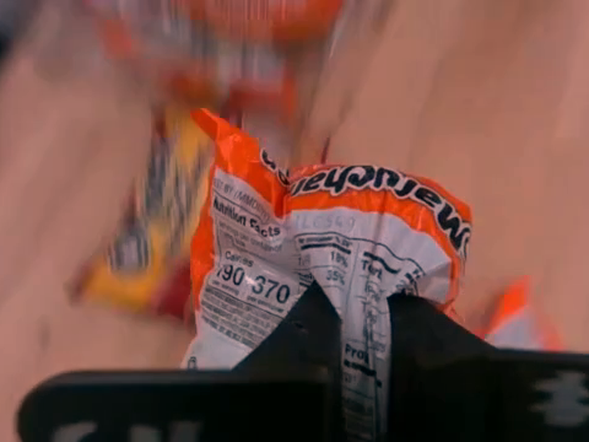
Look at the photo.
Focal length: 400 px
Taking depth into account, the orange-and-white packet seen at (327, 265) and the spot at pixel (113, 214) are 0.208m apart.
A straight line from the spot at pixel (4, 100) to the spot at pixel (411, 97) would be 0.286m long.
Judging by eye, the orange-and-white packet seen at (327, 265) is 0.091m from the camera.
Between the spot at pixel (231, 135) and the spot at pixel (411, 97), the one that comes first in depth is the spot at pixel (231, 135).
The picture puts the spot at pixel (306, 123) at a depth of 0.277m.
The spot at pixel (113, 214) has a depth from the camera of 0.258m.
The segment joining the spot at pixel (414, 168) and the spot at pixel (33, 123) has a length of 0.261m.
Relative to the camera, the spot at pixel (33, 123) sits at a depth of 0.275m.
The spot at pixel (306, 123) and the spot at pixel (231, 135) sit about 0.166m from each other.
